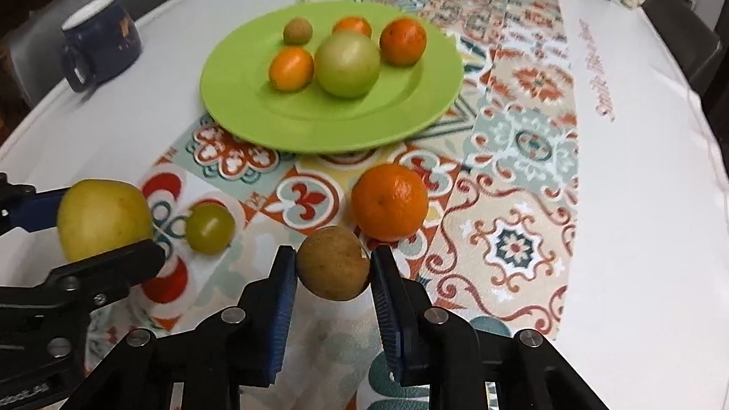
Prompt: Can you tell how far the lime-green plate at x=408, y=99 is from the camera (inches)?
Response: 9.0 inches

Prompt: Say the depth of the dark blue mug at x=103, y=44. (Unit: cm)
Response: 27.1 centimeters

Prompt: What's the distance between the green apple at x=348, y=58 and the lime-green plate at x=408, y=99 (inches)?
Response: 2.1 inches

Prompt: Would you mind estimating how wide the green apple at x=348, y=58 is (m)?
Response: 0.046 meters

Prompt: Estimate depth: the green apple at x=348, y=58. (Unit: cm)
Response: 21.1 centimeters

